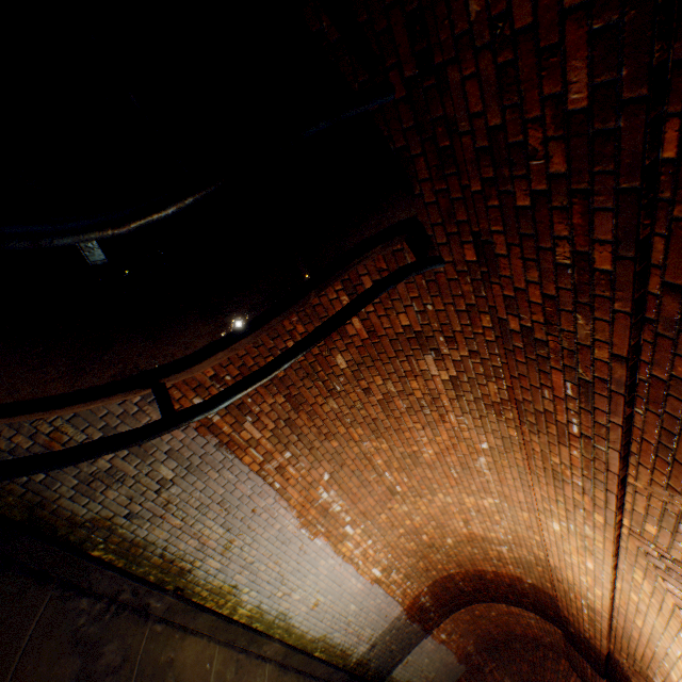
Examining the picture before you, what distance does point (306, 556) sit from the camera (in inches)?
206

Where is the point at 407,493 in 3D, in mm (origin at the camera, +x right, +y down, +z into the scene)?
(1066, 2447, 5457)

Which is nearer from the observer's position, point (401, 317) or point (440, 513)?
point (401, 317)

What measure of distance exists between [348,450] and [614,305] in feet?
11.9

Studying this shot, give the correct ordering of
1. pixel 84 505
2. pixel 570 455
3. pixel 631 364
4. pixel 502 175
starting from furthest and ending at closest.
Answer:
pixel 84 505 → pixel 570 455 → pixel 631 364 → pixel 502 175

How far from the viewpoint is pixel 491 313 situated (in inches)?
104

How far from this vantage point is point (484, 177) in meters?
1.82

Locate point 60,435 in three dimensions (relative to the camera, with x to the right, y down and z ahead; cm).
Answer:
(-247, 83, 300)

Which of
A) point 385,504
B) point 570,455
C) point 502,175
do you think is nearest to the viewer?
point 502,175

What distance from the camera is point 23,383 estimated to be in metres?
1.59

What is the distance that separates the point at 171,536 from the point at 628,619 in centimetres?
577

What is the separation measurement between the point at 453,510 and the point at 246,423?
157 inches

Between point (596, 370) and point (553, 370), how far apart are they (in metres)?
0.31

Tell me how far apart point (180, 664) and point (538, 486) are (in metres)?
4.66

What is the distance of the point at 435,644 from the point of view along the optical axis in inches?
358

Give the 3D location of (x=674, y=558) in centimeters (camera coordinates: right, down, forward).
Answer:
(276, 181, 283)

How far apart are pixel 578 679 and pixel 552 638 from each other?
214cm

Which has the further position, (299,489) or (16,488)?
(299,489)

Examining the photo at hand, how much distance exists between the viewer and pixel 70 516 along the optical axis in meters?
3.28

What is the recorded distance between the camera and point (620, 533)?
10.6ft

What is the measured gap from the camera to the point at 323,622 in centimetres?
609

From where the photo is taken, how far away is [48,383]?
1646mm

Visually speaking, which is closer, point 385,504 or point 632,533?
point 632,533
